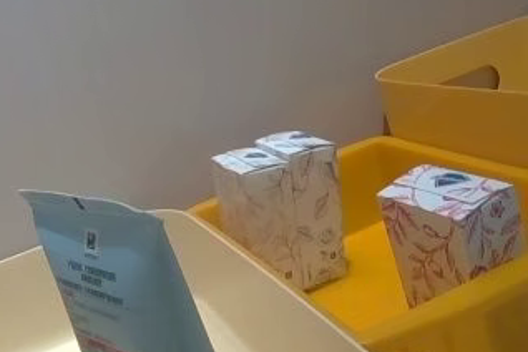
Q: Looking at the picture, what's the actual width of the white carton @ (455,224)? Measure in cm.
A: 6.7
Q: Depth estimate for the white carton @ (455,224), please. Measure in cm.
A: 29.1
